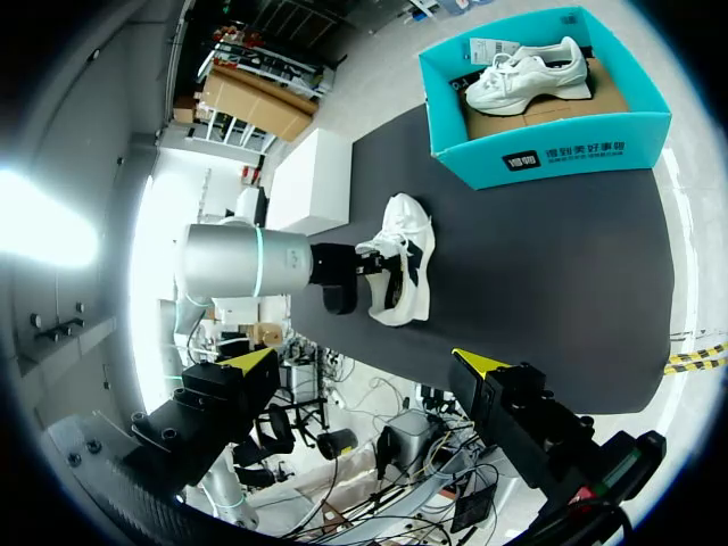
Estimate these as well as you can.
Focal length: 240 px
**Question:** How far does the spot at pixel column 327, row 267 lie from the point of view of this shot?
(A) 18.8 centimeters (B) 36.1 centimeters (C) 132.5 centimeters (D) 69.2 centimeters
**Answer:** (B) 36.1 centimeters

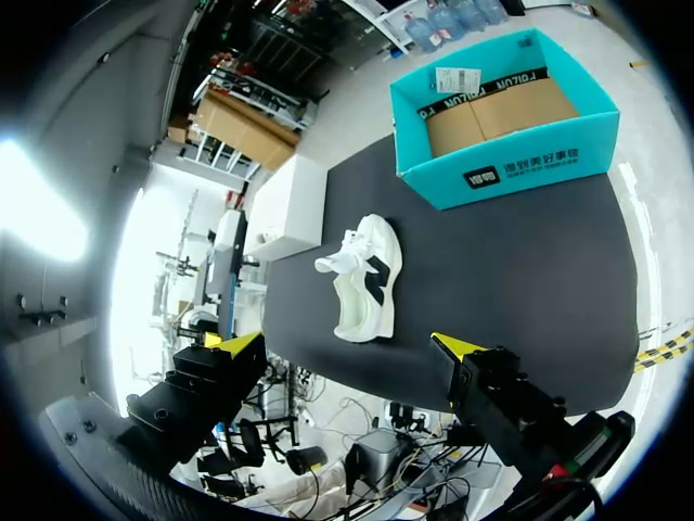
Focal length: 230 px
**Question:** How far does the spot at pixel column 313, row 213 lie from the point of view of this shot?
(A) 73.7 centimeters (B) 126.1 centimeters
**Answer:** (A) 73.7 centimeters

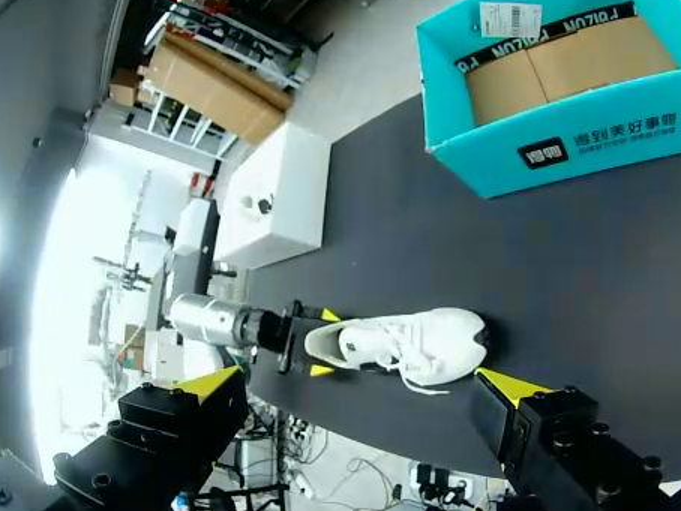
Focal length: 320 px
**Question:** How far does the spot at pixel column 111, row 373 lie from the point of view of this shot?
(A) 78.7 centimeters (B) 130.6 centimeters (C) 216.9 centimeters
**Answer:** (B) 130.6 centimeters

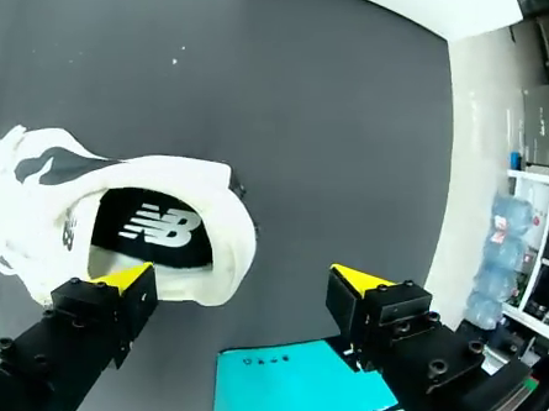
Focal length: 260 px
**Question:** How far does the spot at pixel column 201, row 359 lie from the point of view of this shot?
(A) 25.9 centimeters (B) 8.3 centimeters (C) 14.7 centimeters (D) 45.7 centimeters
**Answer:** (A) 25.9 centimeters

